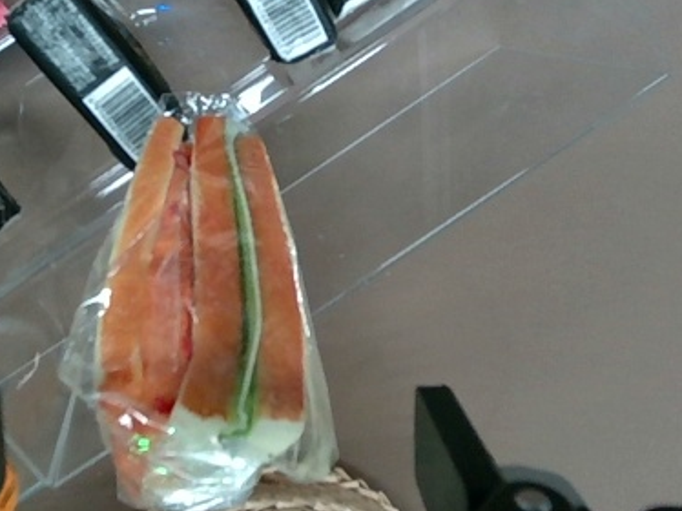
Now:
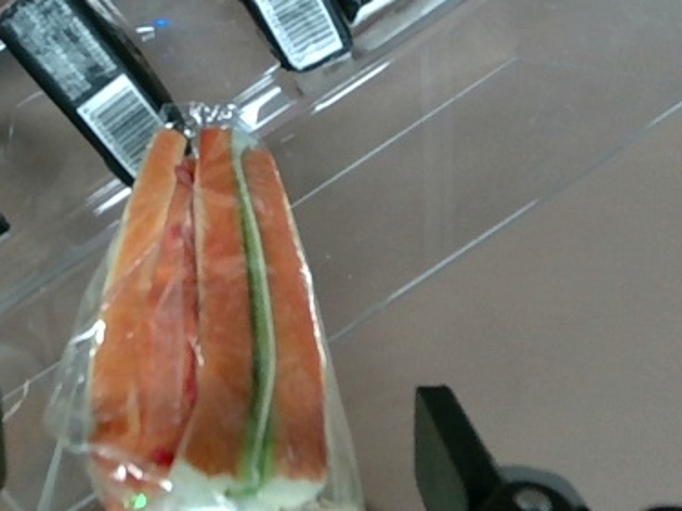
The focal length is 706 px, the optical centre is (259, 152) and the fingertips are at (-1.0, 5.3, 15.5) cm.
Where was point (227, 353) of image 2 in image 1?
[218, 314]
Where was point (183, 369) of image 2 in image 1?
[180, 327]
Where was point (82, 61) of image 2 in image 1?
[87, 54]
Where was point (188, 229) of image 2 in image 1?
[185, 206]
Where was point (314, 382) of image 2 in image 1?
[295, 338]
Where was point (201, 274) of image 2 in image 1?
[196, 247]
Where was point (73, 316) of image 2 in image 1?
[81, 289]
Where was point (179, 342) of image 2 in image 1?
[176, 304]
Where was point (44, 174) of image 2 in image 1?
[52, 159]
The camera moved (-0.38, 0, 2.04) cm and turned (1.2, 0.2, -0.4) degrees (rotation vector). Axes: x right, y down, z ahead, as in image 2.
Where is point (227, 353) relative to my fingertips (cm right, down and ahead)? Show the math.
Same point in image 1: (218, 314)
Lens distortion: small
Without the rotation = (218, 314) rotated by (-1.2, -0.2, 0.4) degrees = (214, 329)
Disparity in y = 329 - 353 = -24 px
Pixels from centre = 329 - 152 = 177 px
Depth = (focal length * move down - pixels from centre * move ahead) / disparity = (706 * 0 - 177 * 2.04) / (-24) = (0 - 361.08) / (-24) = -361.08 / (-24) = 15.0 cm
Right of the camera = (x - centre x) * depth / focal length = (227 - 259) * 15.0 / 706 = -0.7 cm
Down from the camera = (y - centre y) * depth / focal length = (353 - 152) * 15.0 / 706 = 4.3 cm
From the fingertips = (right, down, depth) - fingertips = (-0.7, 4.3, 15.0) - (-1.0, 5.3, 15.5) = (0.3, -1.0, -0.5) cm
Between the fingers? maybe
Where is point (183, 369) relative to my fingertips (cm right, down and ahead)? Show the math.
Same point in image 1: (180, 327)
Lens distortion: small
Without the rotation = (180, 327) rotated by (-1.2, -0.2, 0.4) degrees = (176, 342)
Disparity in y = 342 - 369 = -27 px
Pixels from centre = 342 - 152 = 190 px
Depth = (focal length * move down - pixels from centre * move ahead) / disparity = (706 * 0 - 190 * 2.04) / (-27) = (0 - 387.6) / (-27) = -387.6 / (-27) = 14.4 cm
Right of the camera = (x - centre x) * depth / focal length = (183 - 259) * 14.4 / 706 = -1.6 cm
Down from the camera = (y - centre y) * depth / focal length = (369 - 152) * 14.4 / 706 = 4.4 cm
From the fingertips = (right, down, depth) - fingertips = (-1.6, 4.4, 14.4) - (-1.0, 5.3, 15.5) = (-0.6, -0.9, -1.1) cm
Between the fingers? maybe
